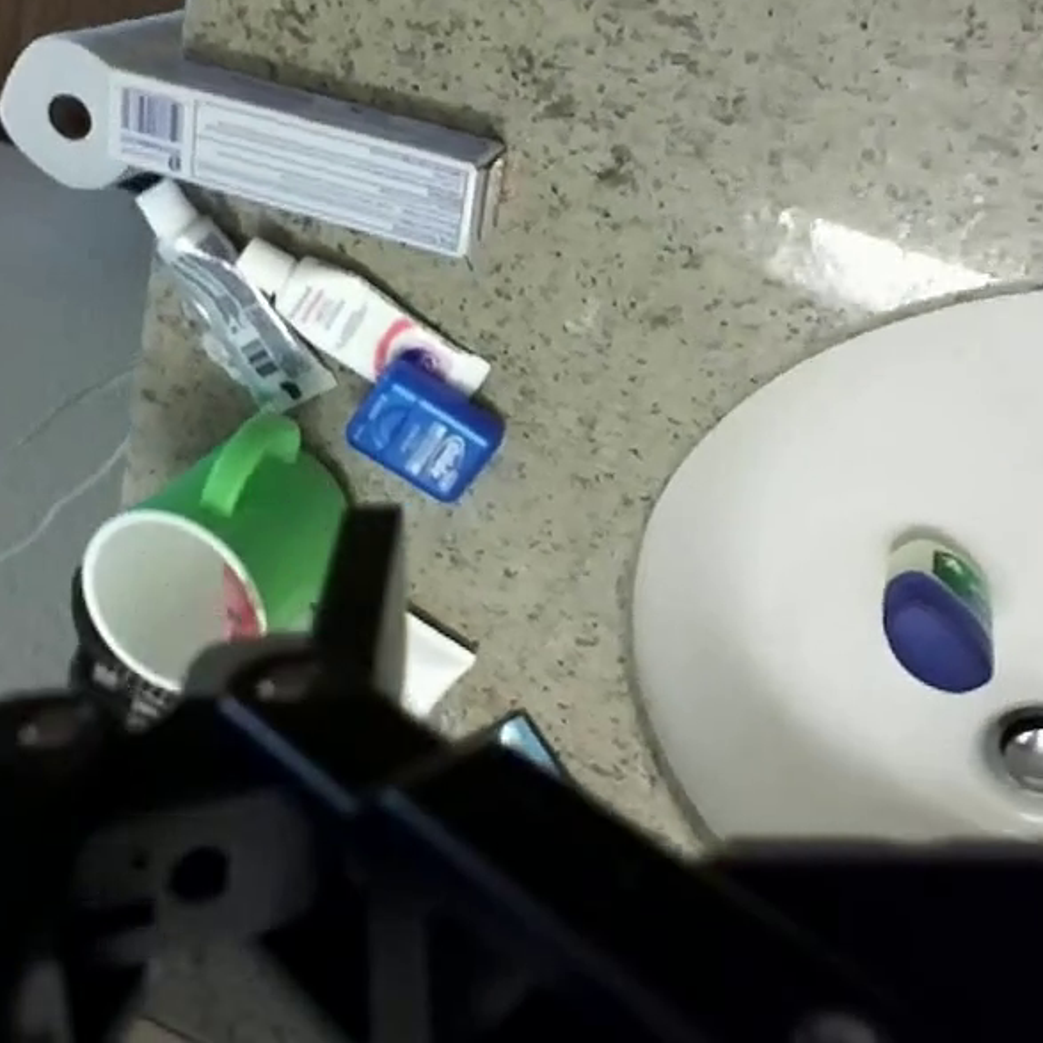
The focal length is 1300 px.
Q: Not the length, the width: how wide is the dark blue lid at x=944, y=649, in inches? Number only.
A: 1.2
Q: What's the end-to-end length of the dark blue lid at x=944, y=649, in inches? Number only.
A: 1.8
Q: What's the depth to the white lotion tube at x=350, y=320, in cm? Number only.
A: 48.9
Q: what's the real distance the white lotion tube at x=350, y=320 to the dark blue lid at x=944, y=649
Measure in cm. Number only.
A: 24.3
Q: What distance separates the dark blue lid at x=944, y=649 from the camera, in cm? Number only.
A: 45.2
